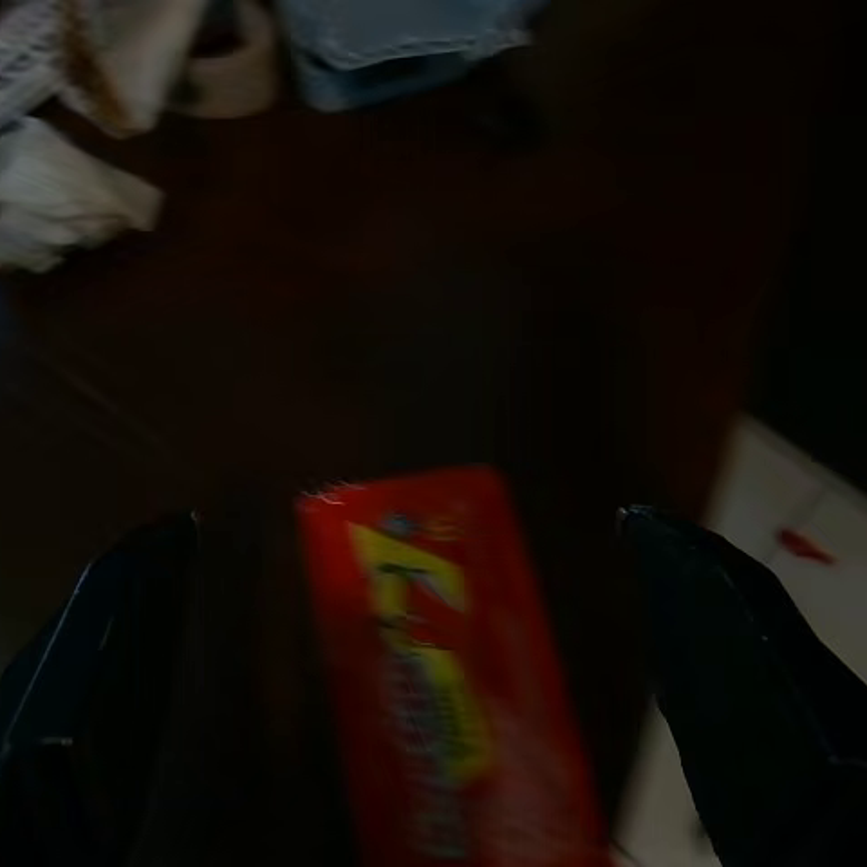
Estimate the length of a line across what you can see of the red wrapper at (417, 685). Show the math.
True span ≈ 3.2 cm
Endpoints: (333, 702), (557, 659)
Apparent span = √((557 − 333)² + (702 − 659)²) = 228 px
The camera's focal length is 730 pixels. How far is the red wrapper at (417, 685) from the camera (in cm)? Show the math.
Distance = focal length × true span / apparent span = 730 × 3.2 / 228 = 10.2 cm
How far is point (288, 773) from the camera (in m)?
0.109
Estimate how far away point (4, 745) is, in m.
0.066
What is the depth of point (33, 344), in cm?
15.7
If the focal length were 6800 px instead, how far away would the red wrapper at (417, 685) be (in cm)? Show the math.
Distance = focal length × true span / apparent span = 6800 × 3.2 / 228 = 95.4 cm
